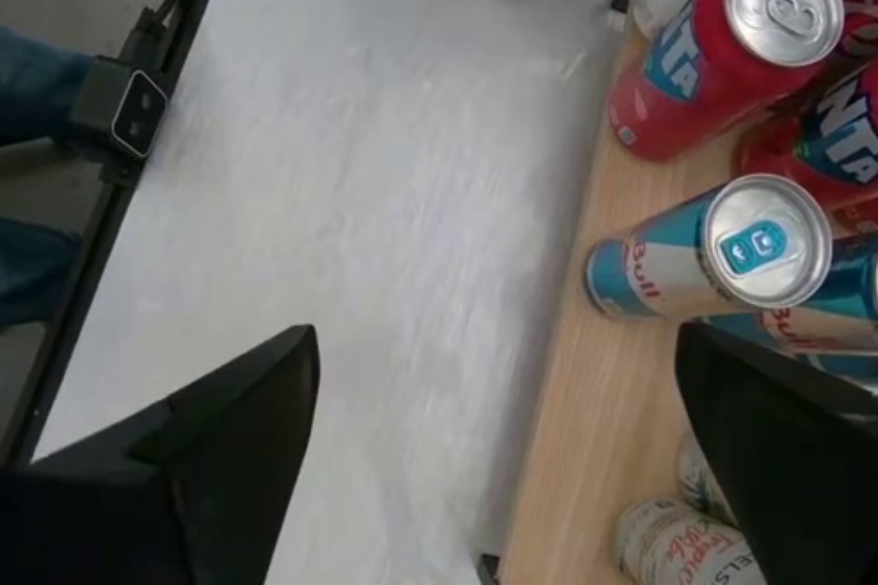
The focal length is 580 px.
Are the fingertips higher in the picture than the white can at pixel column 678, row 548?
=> Yes.
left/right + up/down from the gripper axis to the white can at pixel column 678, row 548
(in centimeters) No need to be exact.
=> 10 centimeters to the right, 16 centimeters down.
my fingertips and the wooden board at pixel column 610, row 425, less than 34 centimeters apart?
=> Yes.
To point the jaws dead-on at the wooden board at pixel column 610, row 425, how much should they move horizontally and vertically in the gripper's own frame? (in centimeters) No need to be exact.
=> 9 centimeters to the right, 15 centimeters down.
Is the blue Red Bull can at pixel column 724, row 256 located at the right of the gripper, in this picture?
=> Yes.
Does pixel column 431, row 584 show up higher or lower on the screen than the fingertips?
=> Lower.
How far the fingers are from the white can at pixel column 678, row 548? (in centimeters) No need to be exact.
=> 22 centimeters.
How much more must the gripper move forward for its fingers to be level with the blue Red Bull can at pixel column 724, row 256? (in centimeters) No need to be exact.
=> 11 centimeters.
